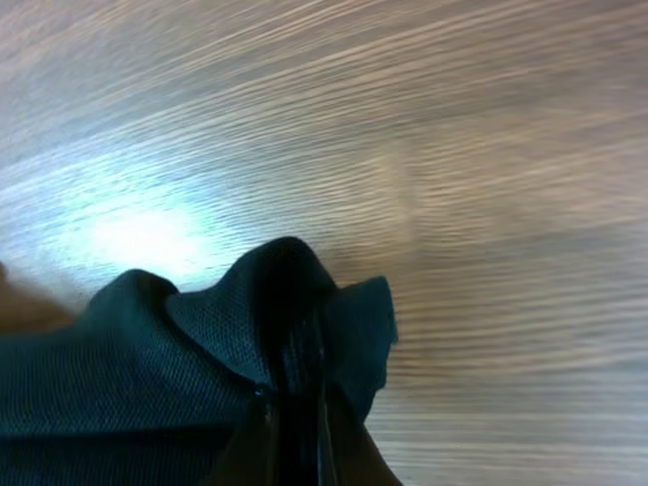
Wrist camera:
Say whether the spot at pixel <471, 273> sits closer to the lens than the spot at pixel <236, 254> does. yep
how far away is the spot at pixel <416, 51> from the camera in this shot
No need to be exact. approximately 7 inches
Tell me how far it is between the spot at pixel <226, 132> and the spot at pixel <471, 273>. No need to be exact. approximately 5 inches
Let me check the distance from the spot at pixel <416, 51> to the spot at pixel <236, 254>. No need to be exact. approximately 5 inches
